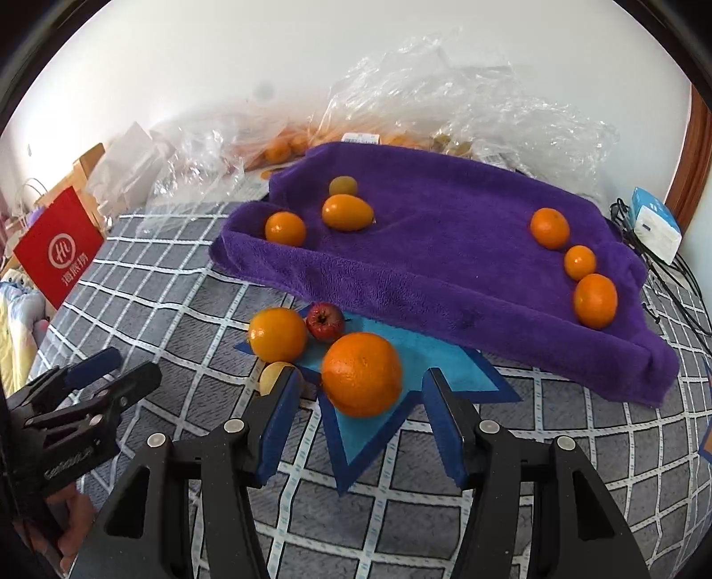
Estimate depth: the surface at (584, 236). Roughly 21.4 centimetres from the viewpoint.
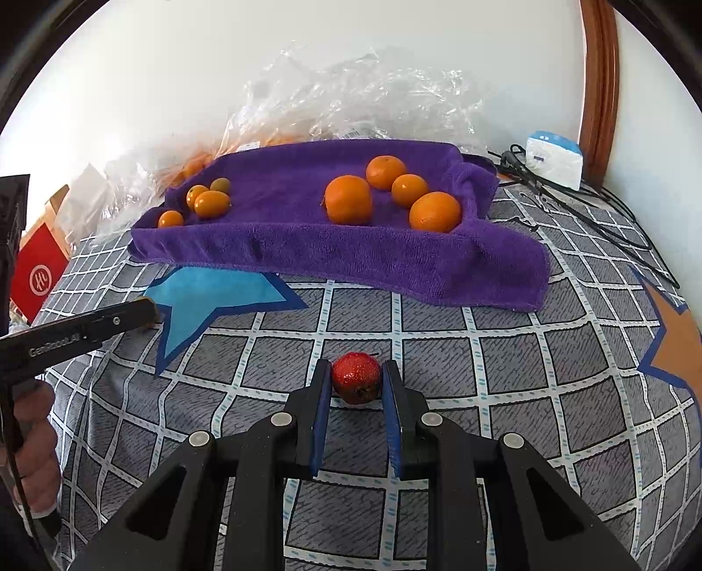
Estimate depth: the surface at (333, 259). Roughly 16.7 centimetres from the viewpoint.
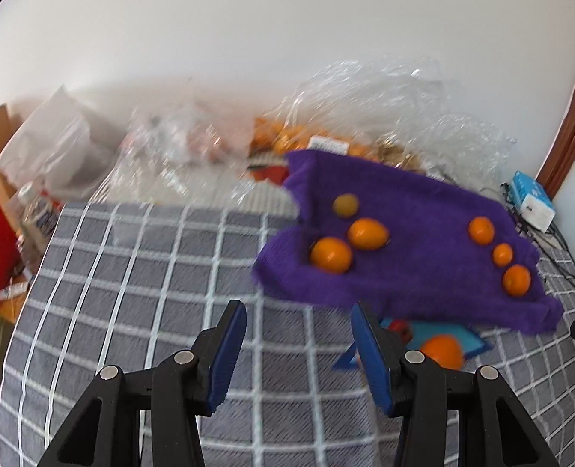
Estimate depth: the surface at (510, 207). Roughly 39.2 centimetres from the viewpoint.
